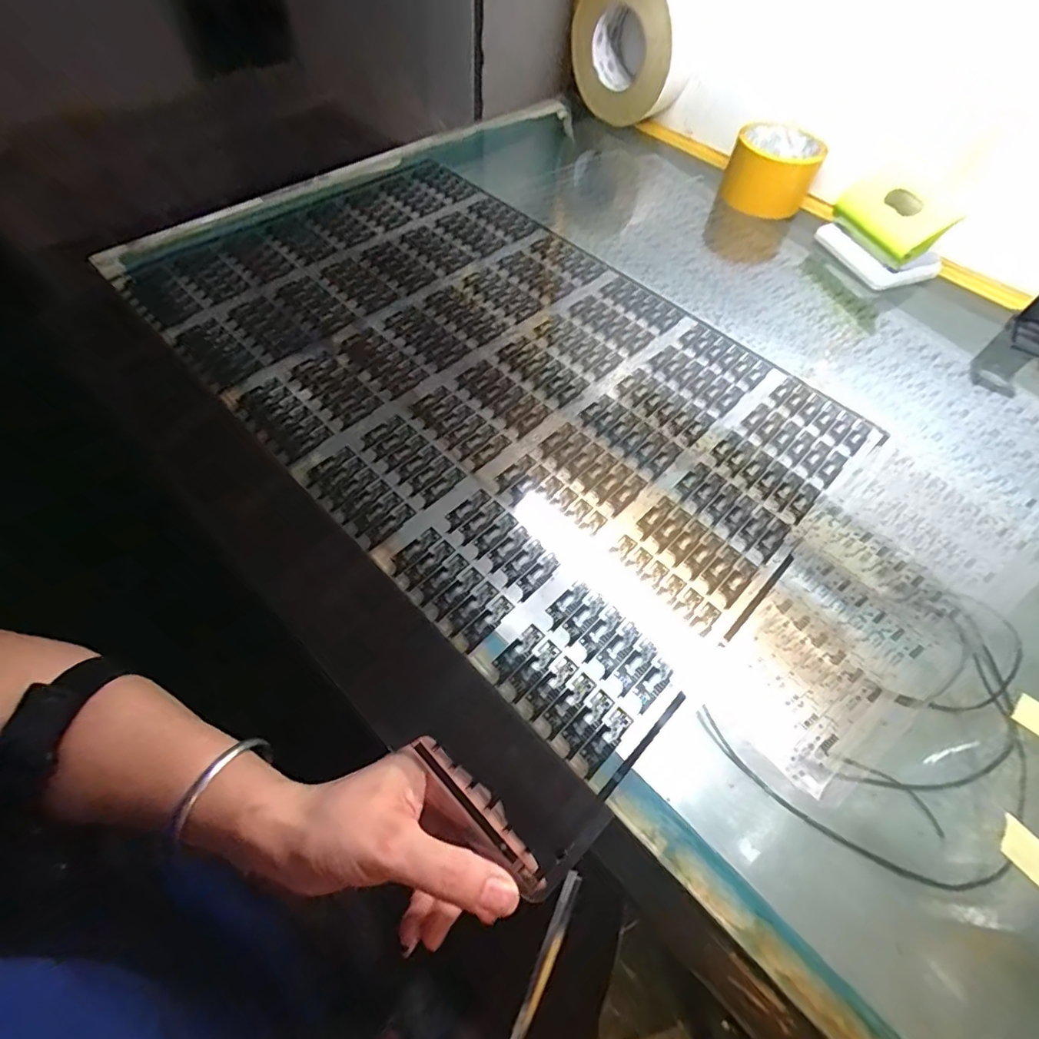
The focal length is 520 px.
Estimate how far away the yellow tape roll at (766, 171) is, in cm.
55.8
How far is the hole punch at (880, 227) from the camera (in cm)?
50.3
